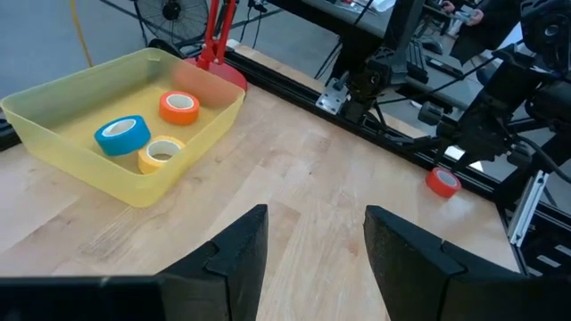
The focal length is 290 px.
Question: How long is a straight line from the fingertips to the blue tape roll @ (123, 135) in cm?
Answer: Around 32.9 cm.

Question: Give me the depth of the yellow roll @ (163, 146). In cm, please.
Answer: Around 40.1 cm.

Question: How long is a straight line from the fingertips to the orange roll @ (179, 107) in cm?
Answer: Around 43.5 cm.

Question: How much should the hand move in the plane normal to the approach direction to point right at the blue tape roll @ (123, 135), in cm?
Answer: Left by 21.4 cm / down by 3.2 cm.

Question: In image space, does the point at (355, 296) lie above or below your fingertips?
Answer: Below.

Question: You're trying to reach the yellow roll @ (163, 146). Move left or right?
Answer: Left.

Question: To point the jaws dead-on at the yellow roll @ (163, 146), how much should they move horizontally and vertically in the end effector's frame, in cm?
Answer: Left by 18.4 cm / down by 5.9 cm.

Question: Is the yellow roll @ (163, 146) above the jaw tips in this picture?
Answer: Yes.

